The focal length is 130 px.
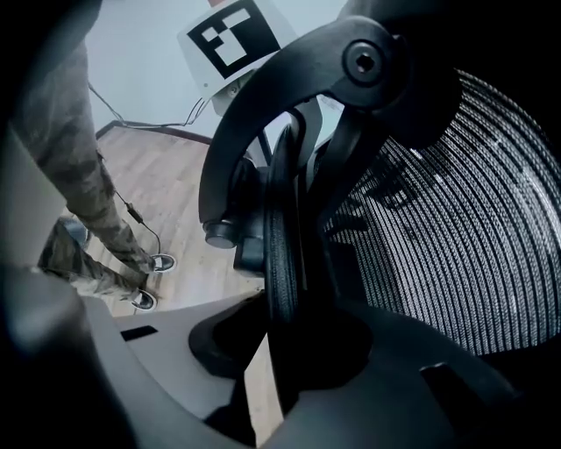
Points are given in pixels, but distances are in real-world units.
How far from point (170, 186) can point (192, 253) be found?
1.995ft

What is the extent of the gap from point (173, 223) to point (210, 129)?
1.139 m

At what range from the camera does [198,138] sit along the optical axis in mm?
1224

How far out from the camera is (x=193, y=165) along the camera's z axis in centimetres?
106.6

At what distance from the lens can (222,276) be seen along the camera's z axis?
0.768 metres

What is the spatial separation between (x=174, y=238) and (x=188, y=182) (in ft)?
1.664

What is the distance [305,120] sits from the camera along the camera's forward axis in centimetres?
12.7

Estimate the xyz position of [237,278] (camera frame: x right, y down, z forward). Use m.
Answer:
(-0.288, 0.357, 0.810)

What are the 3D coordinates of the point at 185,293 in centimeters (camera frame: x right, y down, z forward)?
(-55.7, 40.0, 61.5)

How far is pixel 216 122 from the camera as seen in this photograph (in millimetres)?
1148

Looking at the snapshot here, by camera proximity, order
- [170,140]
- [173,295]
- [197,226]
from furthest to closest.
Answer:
[170,140], [197,226], [173,295]

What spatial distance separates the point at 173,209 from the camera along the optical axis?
80.3cm

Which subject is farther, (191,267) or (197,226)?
(197,226)

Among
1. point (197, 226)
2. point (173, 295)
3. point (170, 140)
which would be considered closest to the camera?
point (173, 295)

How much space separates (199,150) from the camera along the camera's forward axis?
1.194 meters

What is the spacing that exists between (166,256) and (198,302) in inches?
13.27

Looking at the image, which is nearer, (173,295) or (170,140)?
(173,295)

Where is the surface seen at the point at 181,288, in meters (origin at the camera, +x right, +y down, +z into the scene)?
(-0.586, 0.373, 0.617)

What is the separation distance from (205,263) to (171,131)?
5.341 ft

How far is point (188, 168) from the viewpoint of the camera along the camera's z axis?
3.350 ft

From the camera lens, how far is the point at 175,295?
0.580 metres

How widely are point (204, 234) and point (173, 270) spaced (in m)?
0.311
